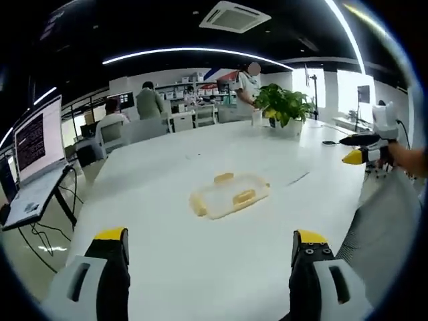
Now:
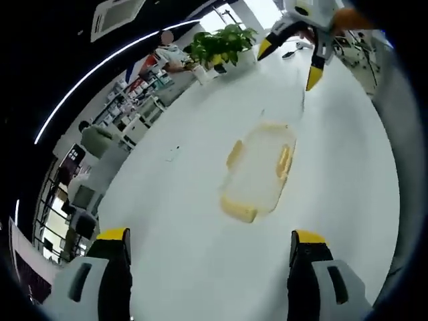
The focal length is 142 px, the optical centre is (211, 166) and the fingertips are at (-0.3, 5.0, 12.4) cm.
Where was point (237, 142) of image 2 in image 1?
[230, 173]
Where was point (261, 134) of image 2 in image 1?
[248, 179]
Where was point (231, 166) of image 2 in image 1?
[217, 184]
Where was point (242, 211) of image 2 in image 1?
[199, 207]
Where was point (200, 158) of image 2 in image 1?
[205, 169]
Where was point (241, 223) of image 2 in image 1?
[193, 213]
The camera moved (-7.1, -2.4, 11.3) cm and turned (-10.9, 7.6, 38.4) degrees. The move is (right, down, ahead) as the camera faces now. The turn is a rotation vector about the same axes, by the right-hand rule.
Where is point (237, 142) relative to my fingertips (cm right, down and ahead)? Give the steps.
Match in image 1: (230, 173)
Lens distortion: small
Without the rotation = (230, 173) rotated by (10.9, -7.6, -38.4) degrees = (204, 141)
Parallax in x = 204 - 237 = -33 px
Pixels from centre = 204 - 211 = -7 px
Depth = (focal length × move right - pixels from centre × move ahead) / parallax = (142 × (-7.1) - (-7) × 11.3) / (-33) = (-1008.2 - (-79.1)) / (-33) = -929.1 / (-33) = 28.2 cm
Right of the camera ≈ 5.3 cm
Down from the camera ≈ -4.9 cm
Offset = (right, down, depth) - fingertips = (5.3, -4.9, 28.2) - (-0.3, 5.0, 12.4) = (5.6, -9.9, 15.8) cm
Between the fingers? no
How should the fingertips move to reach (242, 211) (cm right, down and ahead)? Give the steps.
Match in image 1: (199, 207)
Lens distortion: small
Without the rotation = (199, 207) rotated by (10.9, -7.6, -38.4) degrees = (201, 186)
Parallax in x = 201 - 242 = -41 px
Pixels from centre = 201 - 211 = -10 px
Depth = (focal length × move right - pixels from centre × move ahead) / parallax = (142 × (-7.1) - (-10) × 11.3) / (-41) = (-1008.2 - (-113)) / (-41) = -895.2 / (-41) = 21.8 cm
Right of the camera ≈ 5.0 cm
Down from the camera ≈ 7.4 cm
Offset = (right, down, depth) - fingertips = (5.0, 7.4, 21.8) - (-0.3, 5.0, 12.4) = (5.3, 2.4, 9.4) cm
Between the fingers? no
